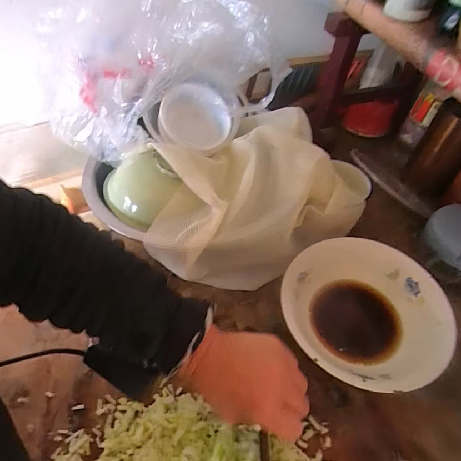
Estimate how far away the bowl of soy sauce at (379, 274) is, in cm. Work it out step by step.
Edges: (283, 315), (454, 315)
True size ≈ 22.2 cm
Apparent size = 454 - 283 = 171 px
Focal length ≈ 320 px
Distance = focal length · true size / apparent size = 320 · 22.2 / 171 = 41.5 cm
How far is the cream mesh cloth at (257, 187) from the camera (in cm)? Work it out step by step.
Edges: (161, 210), (363, 209)
True size ≈ 31.1 cm
Apparent size = √((363 - 161)² + (210 - 209)²) = 202 px
Distance = focal length · true size / apparent size = 320 · 31.1 / 202 = 49.3 cm
